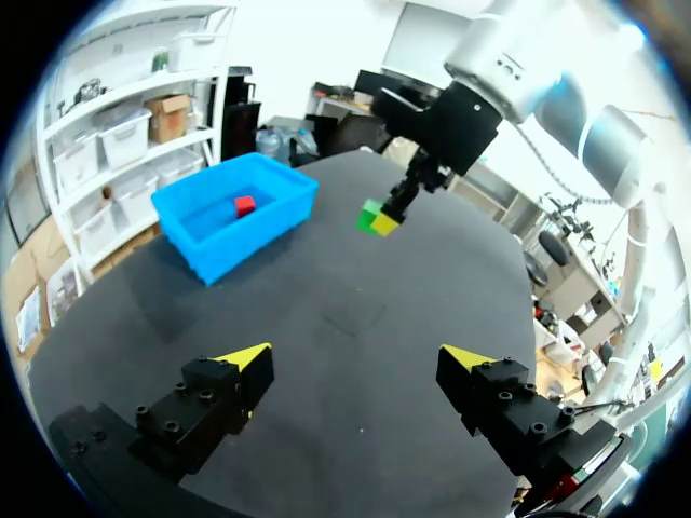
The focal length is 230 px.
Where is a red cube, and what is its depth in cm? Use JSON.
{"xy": [245, 205], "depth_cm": 32.1}
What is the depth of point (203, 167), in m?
1.260
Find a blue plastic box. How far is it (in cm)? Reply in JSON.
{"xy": [195, 207], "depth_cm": 31.4}
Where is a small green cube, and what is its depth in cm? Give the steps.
Location: (370, 209)
Endpoints: (365, 231), (372, 200)
Size in pixels = sqrt((372 - 365)^2 + (231 - 200)^2) = 32 px
Actual size ≈ 3.9 cm
Distance from the camera = focal length * actual size / size in pixels = 230 * 3.9 / 32 = 28.0 cm
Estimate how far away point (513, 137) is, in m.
1.902
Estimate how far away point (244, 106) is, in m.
1.179
